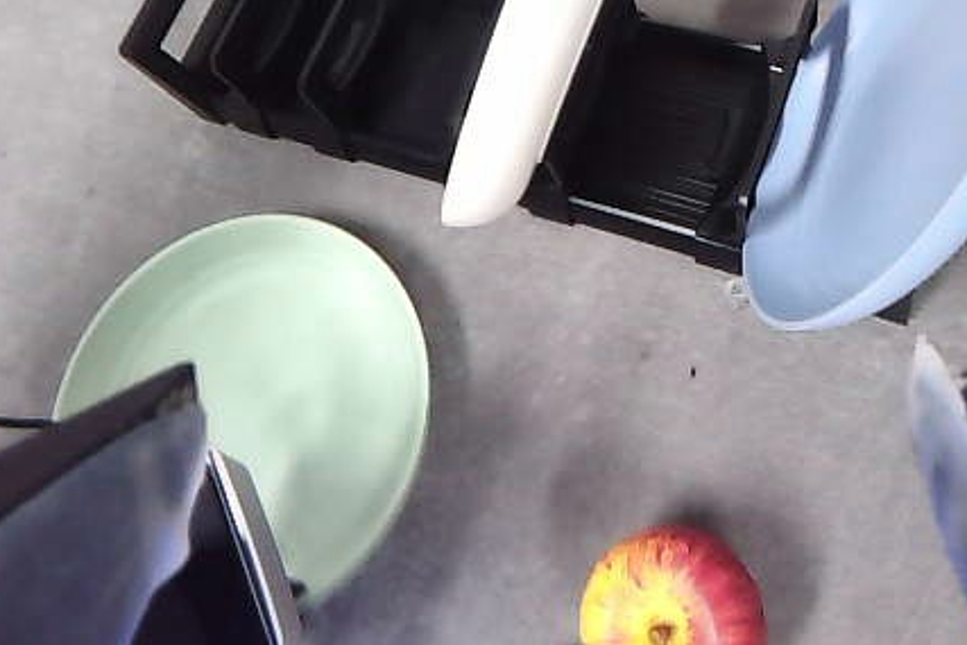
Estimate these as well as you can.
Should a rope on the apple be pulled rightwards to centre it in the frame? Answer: No
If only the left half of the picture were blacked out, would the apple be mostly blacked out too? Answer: No
